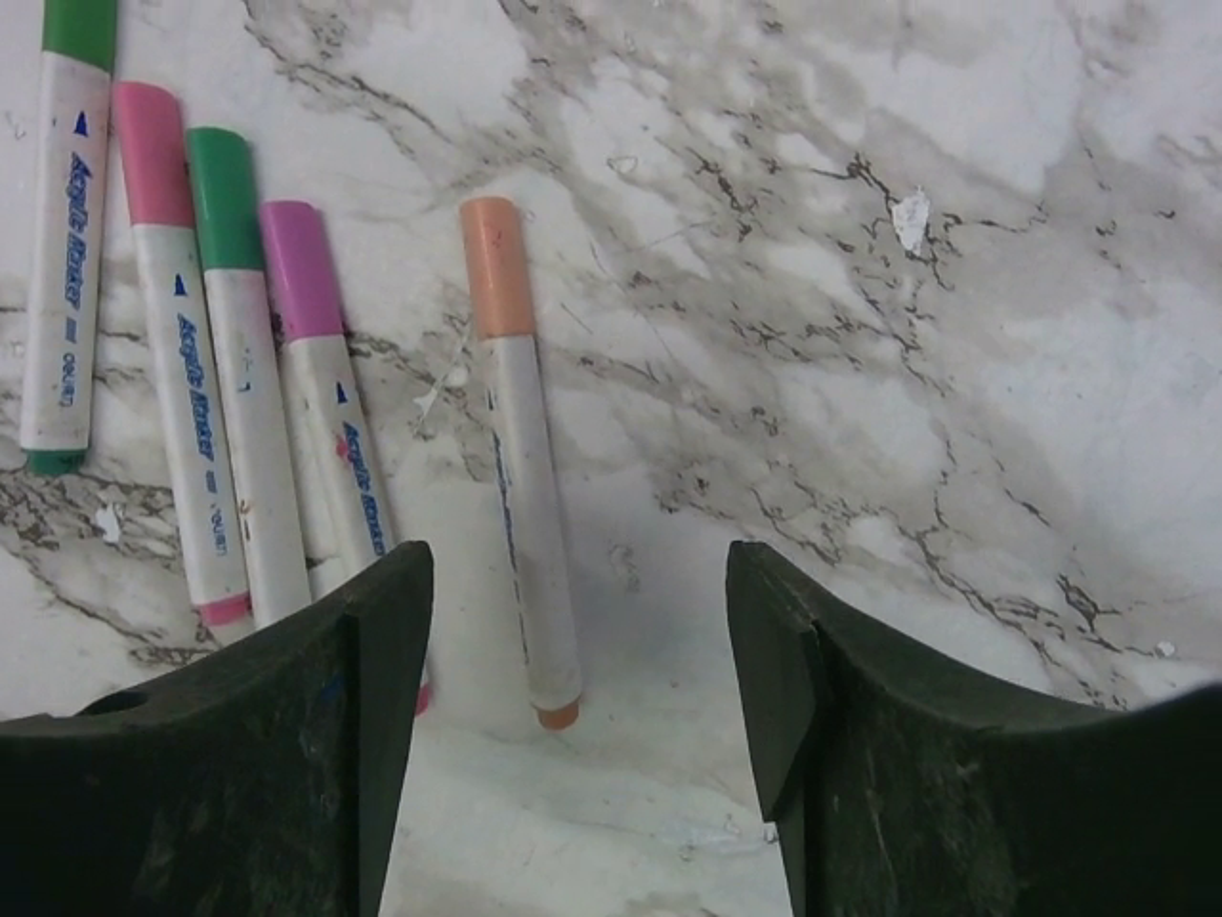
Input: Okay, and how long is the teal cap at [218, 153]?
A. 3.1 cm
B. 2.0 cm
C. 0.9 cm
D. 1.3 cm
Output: A. 3.1 cm
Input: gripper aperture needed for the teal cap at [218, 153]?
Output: 1.3 cm.
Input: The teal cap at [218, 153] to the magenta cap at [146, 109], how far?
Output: 1.8 cm.
